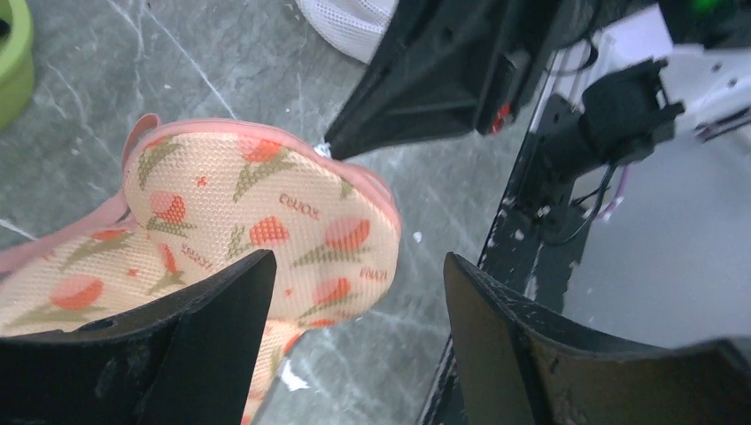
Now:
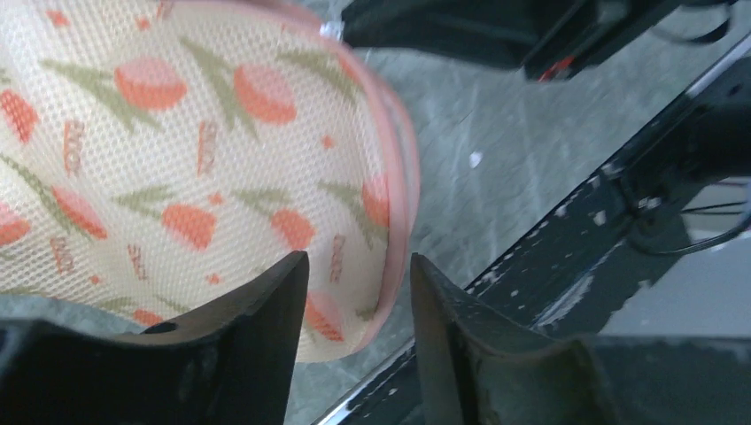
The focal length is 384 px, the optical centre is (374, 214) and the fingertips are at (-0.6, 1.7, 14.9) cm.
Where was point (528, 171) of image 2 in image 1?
[455, 227]
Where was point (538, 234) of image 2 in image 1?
[483, 265]
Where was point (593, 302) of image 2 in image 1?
[546, 293]
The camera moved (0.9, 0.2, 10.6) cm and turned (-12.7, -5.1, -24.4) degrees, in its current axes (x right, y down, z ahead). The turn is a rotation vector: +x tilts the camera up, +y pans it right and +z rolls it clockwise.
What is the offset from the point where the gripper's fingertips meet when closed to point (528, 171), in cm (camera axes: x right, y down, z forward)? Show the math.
In image 1: (455, 227)
Lens distortion: small
Corrected for the turn = (455, 227) rotated by (12.7, 5.1, 24.4) degrees = (496, 184)
Shift in x = 496 - 528 = -32 px
Pixels from centre = 496 - 374 = 122 px
Depth = (focal length × move right - pixels from centre × move ahead) / shift = (384 × 0.9 - 122 × 10.6) / (-32) = (345.6 - 1293.2) / (-32) = -947.6 / (-32) = 29.6 cm
Right of the camera = (x - centre x) × depth / focal length = (528 - 374) × 29.6 / 384 = 11.9 cm
Down from the camera = (y - centre y) × depth / focal length = (171 - 214) × 29.6 / 384 = -3.3 cm
Offset = (right, down, depth) - fingertips = (11.9, -3.3, 29.6) - (-0.6, 1.7, 14.9) = (12.5, -5.0, 14.7) cm
Between the fingers? no
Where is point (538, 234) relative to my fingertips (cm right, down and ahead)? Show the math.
In image 1: (483, 265)
Lens distortion: small
Corrected for the turn = (483, 265) rotated by (12.7, 5.1, 24.4) degrees = (504, 230)
Shift in x = 504 - 538 = -34 px
Pixels from centre = 504 - 374 = 130 px
Depth = (focal length × move right - pixels from centre × move ahead) / shift = (384 × 0.9 - 130 × 10.6) / (-34) = (345.6 - 1378) / (-34) = -1032.4 / (-34) = 30.4 cm
Right of the camera = (x - centre x) × depth / focal length = (538 - 374) × 30.4 / 384 = 13.0 cm
Down from the camera = (y - centre y) × depth / focal length = (234 - 214) × 30.4 / 384 = 1.6 cm
Offset = (right, down, depth) - fingertips = (13.0, 1.6, 30.4) - (-0.6, 1.7, 14.9) = (13.6, -0.1, 15.5) cm
Between the fingers? no
